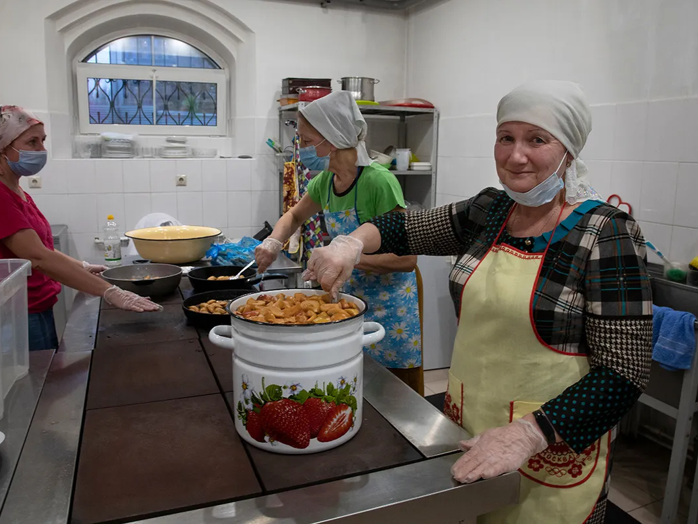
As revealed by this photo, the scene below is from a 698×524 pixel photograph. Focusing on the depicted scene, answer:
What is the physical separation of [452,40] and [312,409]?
3748 millimetres

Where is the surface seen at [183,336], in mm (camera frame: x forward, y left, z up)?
(1793, 510, -229)

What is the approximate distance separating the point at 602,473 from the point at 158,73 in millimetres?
4206

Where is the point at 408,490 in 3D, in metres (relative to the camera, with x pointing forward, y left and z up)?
(1.02, -0.10, -0.40)

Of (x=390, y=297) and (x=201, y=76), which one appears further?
(x=201, y=76)

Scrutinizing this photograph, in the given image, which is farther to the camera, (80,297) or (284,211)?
(284,211)

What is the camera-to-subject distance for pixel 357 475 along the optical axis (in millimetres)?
1054

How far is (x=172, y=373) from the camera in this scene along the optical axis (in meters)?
1.49

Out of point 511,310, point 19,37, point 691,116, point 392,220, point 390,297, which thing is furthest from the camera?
point 19,37

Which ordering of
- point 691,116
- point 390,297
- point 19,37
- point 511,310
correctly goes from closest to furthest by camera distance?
1. point 511,310
2. point 390,297
3. point 691,116
4. point 19,37

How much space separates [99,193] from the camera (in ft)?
13.4

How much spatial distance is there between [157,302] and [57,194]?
229 cm

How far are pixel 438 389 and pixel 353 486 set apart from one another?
2.77 metres

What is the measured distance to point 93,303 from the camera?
7.22ft

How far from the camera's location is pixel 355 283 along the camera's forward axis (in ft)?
7.25

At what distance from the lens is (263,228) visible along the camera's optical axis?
4.45 m

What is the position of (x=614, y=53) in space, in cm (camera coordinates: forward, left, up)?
(293, -132, 104)

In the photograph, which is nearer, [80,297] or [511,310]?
[511,310]

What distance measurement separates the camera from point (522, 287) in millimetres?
1296

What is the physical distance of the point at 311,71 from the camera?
4530mm

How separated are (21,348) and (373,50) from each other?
3.91 metres

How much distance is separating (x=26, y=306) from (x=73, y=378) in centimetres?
22

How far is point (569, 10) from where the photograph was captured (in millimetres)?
3200
